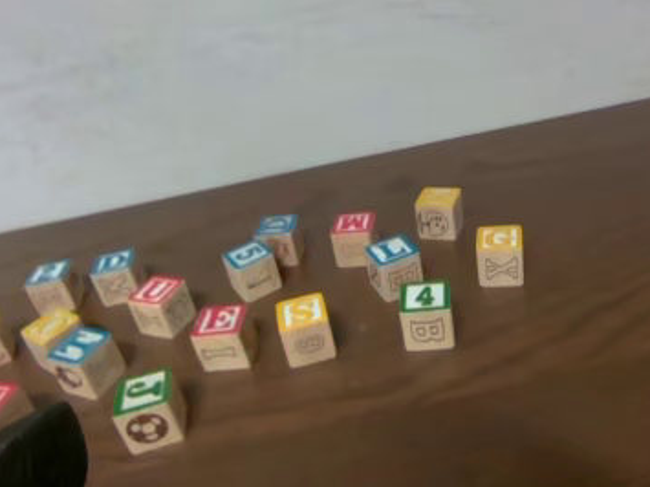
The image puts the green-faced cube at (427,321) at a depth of 35.0 cm.
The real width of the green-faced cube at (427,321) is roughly 2.9 cm.
